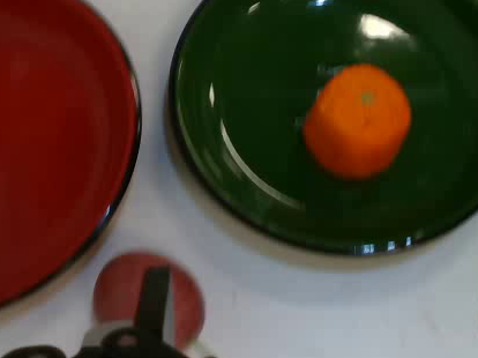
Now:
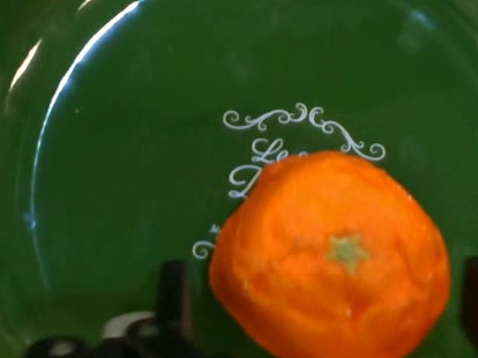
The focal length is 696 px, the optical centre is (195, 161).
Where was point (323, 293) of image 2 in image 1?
[353, 111]
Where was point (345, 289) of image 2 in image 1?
[363, 110]
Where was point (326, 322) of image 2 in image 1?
[353, 122]
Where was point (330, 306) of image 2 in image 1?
[356, 116]
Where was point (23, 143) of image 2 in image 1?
[222, 64]
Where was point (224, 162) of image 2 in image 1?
[315, 83]
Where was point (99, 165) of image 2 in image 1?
[255, 78]
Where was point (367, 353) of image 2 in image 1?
[370, 136]
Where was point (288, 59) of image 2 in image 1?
[351, 43]
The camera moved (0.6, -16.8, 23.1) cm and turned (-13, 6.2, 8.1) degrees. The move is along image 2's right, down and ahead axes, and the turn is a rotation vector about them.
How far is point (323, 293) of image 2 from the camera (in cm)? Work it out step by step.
Match in image 1: (353, 111)
Lens distortion: small
Without the rotation = (353, 111) rotated by (13, -6.2, -8.1) degrees = (261, -68)
Disparity in y = -68 - 293 = -361 px
Pixels from centre = -68 - 161 = -229 px
Depth = (focal length * move down - pixels from centre * move ahead) / disparity = (696 * (-16.8) - (-229) * 23.1) / (-361) = (-11692.8 - (-5289.9)) / (-361) = -6402.9 / (-361) = 17.7 cm
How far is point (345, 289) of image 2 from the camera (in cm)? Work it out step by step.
Match in image 1: (363, 110)
Lens distortion: small
Without the rotation = (363, 110) rotated by (13, -6.2, -8.1) degrees = (271, -70)
Disparity in y = -70 - 289 = -359 px
Pixels from centre = -70 - 161 = -231 px
Depth = (focal length * move down - pixels from centre * move ahead) / disparity = (696 * (-16.8) - (-231) * 23.1) / (-359) = (-11692.8 - (-5336.1)) / (-359) = -6356.7 / (-359) = 17.7 cm
